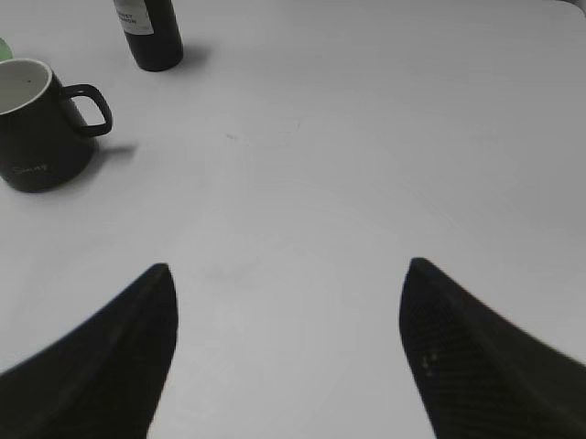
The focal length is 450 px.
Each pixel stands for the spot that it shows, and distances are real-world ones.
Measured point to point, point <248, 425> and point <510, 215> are 10.6 inches apart.
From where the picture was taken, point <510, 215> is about 15.2 inches away.
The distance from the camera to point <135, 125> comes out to 18.6 inches.
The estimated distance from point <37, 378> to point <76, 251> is 13.4 inches.
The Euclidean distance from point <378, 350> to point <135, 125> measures 13.0 inches.
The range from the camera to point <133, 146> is 17.9 inches.
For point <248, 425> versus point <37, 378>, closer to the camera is point <37, 378>.
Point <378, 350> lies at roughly 12.5 inches from the camera.
